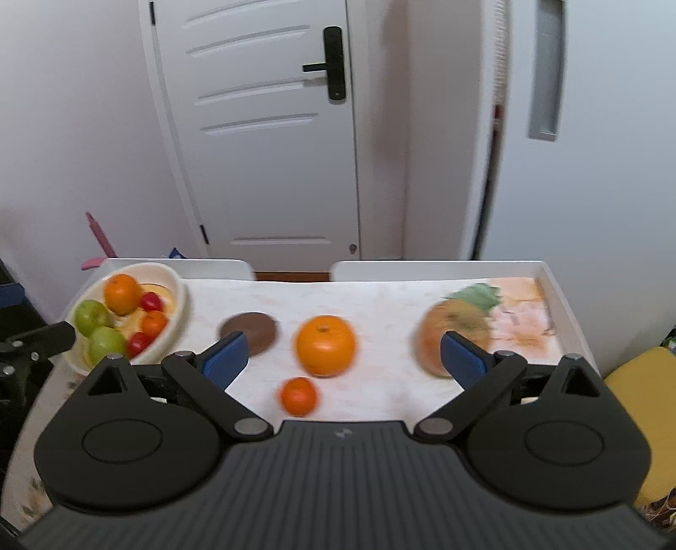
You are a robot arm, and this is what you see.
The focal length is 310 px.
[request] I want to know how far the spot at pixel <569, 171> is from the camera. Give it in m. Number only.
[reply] 0.344
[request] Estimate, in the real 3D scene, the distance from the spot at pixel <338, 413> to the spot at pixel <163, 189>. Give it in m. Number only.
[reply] 1.302
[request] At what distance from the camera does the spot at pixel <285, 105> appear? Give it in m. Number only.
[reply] 1.070
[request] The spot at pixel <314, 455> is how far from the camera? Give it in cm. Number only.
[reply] 4.9
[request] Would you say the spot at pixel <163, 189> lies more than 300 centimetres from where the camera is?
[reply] no
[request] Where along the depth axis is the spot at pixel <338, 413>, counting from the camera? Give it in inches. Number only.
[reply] 10.4
